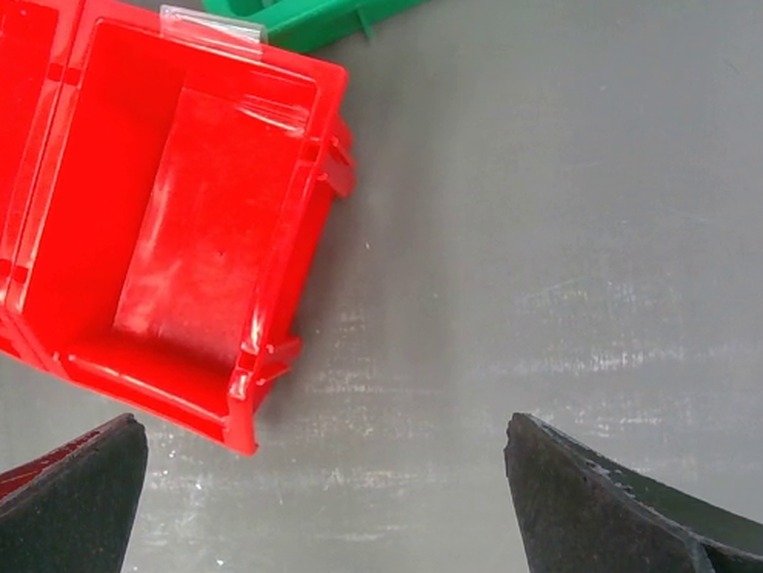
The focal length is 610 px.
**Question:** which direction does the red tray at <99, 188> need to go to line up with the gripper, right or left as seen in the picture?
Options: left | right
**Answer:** right

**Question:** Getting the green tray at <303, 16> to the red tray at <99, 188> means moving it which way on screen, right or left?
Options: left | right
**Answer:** left

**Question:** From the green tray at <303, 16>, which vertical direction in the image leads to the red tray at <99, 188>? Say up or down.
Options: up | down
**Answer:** down

